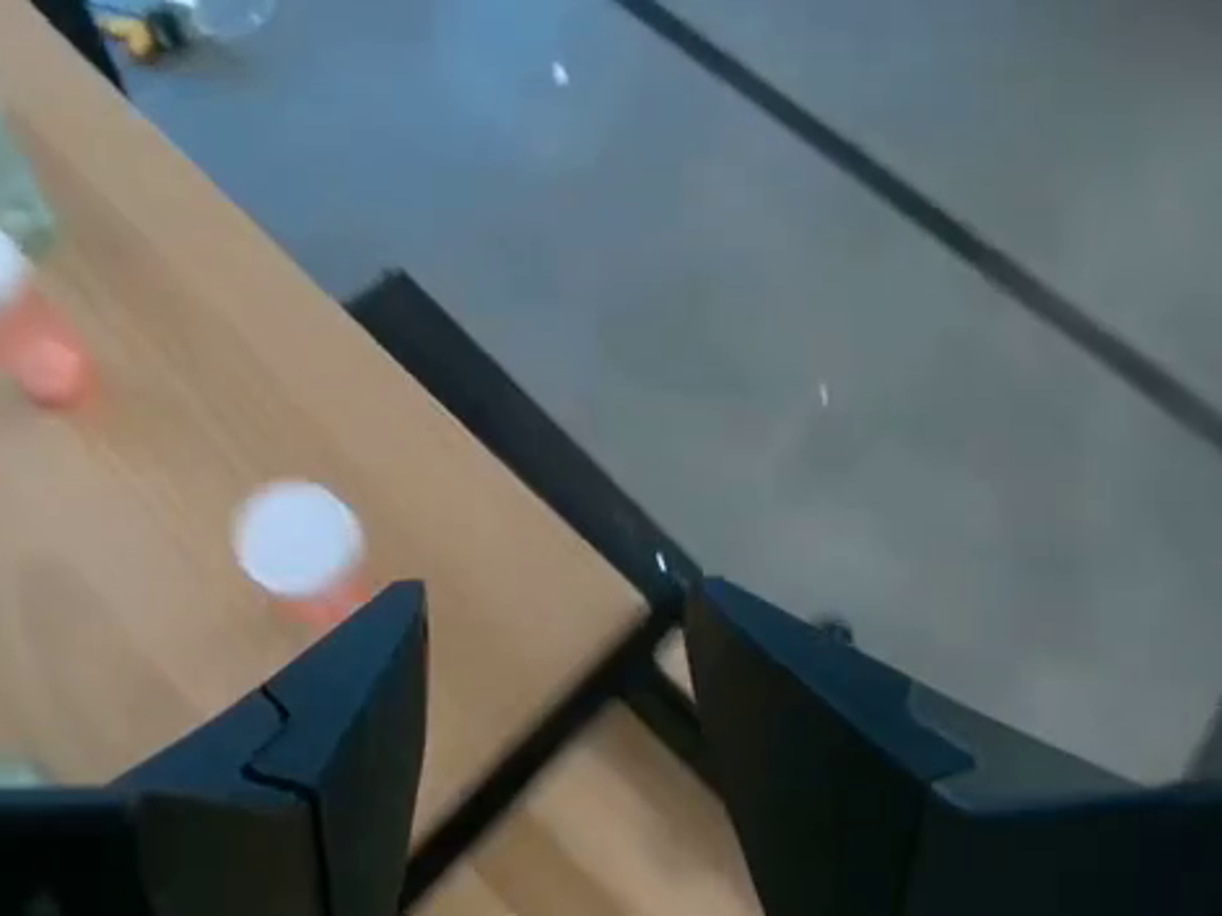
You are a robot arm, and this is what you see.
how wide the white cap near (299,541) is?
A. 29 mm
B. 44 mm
A
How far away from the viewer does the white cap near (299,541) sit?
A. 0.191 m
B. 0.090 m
A
